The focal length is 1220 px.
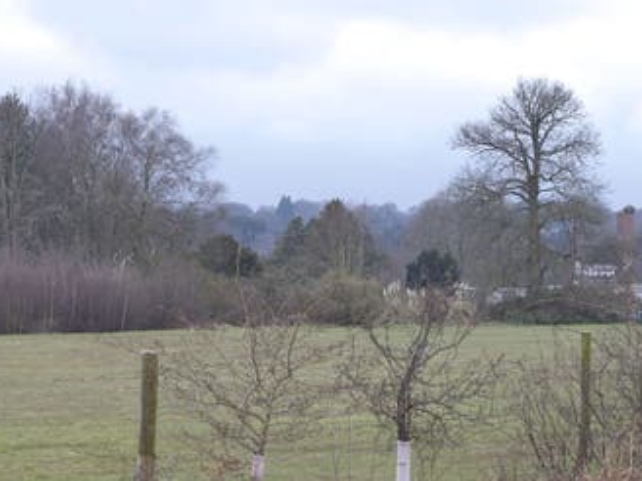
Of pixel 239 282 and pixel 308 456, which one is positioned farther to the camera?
pixel 308 456

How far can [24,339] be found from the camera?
4959 cm

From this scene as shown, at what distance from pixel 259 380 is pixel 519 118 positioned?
182 ft

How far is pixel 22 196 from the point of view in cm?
7425

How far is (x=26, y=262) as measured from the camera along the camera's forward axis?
59039 mm

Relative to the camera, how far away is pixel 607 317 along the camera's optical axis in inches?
461

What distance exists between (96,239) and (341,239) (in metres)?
52.2

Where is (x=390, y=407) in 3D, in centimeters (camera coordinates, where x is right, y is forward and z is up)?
(49, 849, -117)

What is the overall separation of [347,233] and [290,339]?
20226mm

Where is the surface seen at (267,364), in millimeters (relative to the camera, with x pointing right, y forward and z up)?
(-359, 8131, -831)

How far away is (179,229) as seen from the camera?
76335 millimetres

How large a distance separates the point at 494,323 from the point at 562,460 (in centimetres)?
171

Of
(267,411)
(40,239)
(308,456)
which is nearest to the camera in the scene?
(267,411)

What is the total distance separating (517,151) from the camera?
62.2 meters

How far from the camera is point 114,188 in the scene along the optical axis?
248 feet

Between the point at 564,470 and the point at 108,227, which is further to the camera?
the point at 108,227

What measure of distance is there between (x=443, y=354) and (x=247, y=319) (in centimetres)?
149

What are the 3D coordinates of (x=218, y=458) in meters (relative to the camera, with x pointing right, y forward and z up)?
(-0.67, 7.93, -1.43)

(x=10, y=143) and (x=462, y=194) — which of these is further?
(x=10, y=143)

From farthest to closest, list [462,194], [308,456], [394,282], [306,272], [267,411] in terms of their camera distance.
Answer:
[462,194] → [308,456] → [306,272] → [394,282] → [267,411]

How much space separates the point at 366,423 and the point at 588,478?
398 inches

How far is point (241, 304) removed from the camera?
28.8ft

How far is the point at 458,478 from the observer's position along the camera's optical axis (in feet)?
42.3
